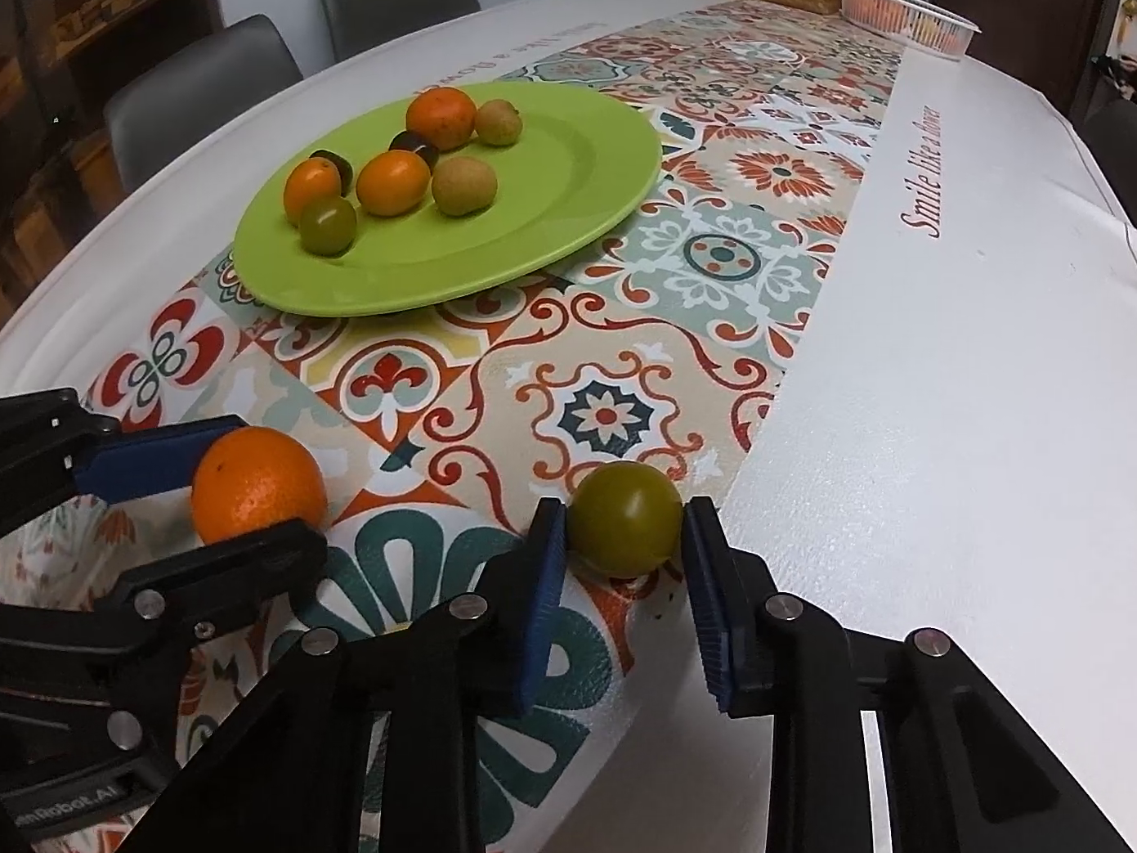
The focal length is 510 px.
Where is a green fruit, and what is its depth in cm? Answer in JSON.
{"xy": [624, 515], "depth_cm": 10.8}
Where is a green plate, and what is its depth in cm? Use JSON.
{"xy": [587, 158], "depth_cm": 23.2}
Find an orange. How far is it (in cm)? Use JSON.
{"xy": [442, 113], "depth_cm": 23.1}
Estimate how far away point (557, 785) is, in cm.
8.7
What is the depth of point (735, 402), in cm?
15.6
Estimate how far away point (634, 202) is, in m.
0.187
